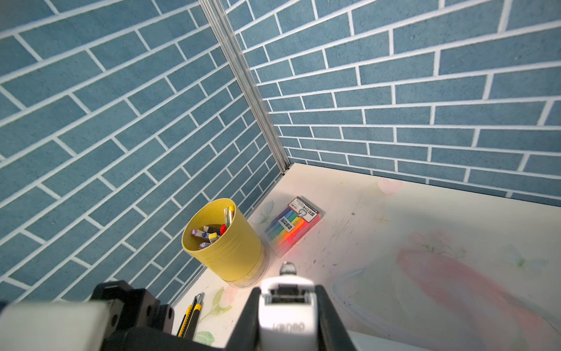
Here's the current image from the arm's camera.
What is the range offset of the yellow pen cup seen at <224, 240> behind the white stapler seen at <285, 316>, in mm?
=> approx. 276 millimetres
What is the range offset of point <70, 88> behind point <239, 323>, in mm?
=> approx. 267 millimetres
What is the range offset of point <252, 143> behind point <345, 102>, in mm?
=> approx. 186 millimetres
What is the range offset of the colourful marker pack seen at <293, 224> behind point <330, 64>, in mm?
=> approx. 92 millimetres
